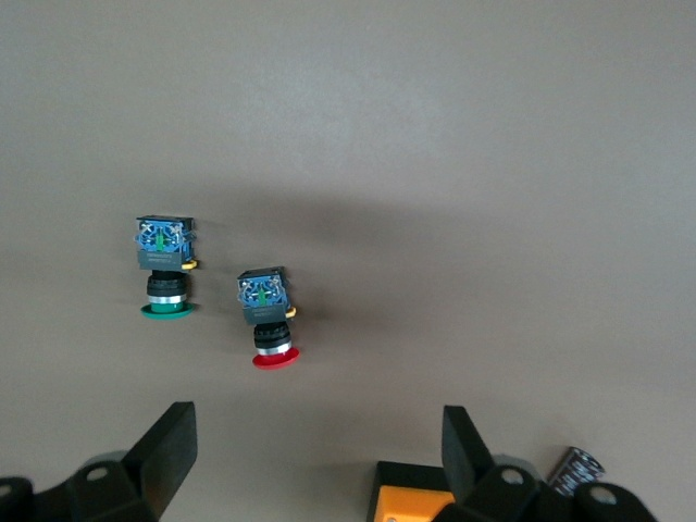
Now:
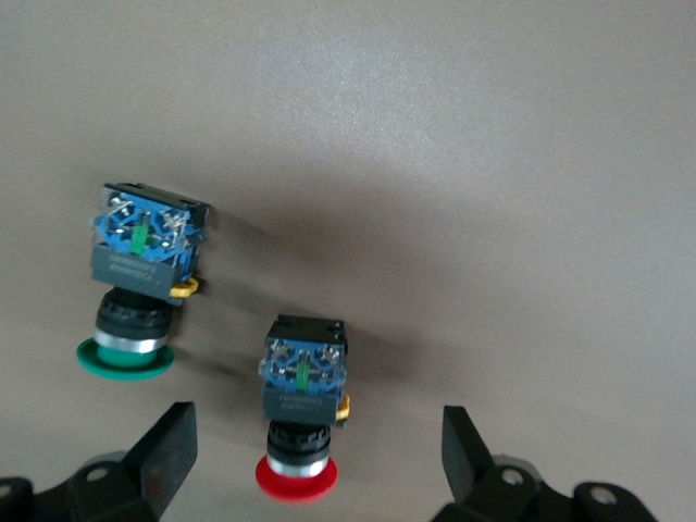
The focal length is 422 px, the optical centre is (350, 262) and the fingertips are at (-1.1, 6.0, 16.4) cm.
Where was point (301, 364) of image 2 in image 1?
[259, 290]
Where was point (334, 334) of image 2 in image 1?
[275, 272]
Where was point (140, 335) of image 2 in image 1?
[172, 293]
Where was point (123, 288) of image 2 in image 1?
[157, 270]
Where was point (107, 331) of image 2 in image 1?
[153, 294]
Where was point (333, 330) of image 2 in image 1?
[275, 270]
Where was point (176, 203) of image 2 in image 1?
[174, 220]
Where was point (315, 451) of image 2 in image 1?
[281, 338]
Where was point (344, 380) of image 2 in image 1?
[284, 294]
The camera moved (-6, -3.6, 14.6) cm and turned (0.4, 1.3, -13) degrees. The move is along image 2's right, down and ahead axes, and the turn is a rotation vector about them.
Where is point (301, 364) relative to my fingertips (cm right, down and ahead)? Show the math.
Same point in image 1: (259, 290)
Lens distortion: small
Without the rotation = (259, 290) rotated by (-0.4, -1.3, 13) degrees = (245, 271)
Shift in y = 271 − 364 = -93 px
Pixels from centre = 271 − 262 = 9 px
Depth = (focal length × move down − pixels from centre × move ahead) ÷ shift = (422 × (-3.6) − 9 × 14.6) ÷ (-93) = (-1519.2 − 131.4) ÷ (-93) = -1650.6 ÷ (-93) = 17.7 cm
Right of the camera = (x − centre x) × depth ÷ focal length = (301 − 350) × 17.7 ÷ 422 = -2.1 cm
Down from the camera = (y − centre y) × depth ÷ focal length = (364 − 262) × 17.7 ÷ 422 = 4.3 cm
Offset = (right, down, depth) − fingertips = (-2.1, 4.3, 17.7) − (-1.1, 6.0, 16.4) = (-1.0, -1.7, 1.3) cm
Between the fingers? no
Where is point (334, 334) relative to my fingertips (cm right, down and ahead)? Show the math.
Same point in image 1: (275, 272)
Lens distortion: small
Without the rotation = (275, 272) rotated by (-0.4, -1.3, 13) degrees = (264, 257)
Shift in y = 257 − 334 = -77 px
Pixels from centre = 257 − 262 = -5 px
Depth = (focal length × move down − pixels from centre × move ahead) ÷ shift = (422 × (-3.6) − (-5) × 14.6) ÷ (-77) = (-1519.2 − (-73)) ÷ (-77) = -1446.2 ÷ (-77) = 18.8 cm
Right of the camera = (x − centre x) × depth ÷ focal length = (334 − 350) × 18.8 ÷ 422 = -0.7 cm
Down from the camera = (y − centre y) × depth ÷ focal length = (334 − 262) × 18.8 ÷ 422 = 3.2 cm
Offset = (right, down, depth) − fingertips = (-0.7, 3.2, 18.8) − (-1.1, 6.0, 16.4) = (0.4, -2.8, 2.4) cm
Between the fingers? no
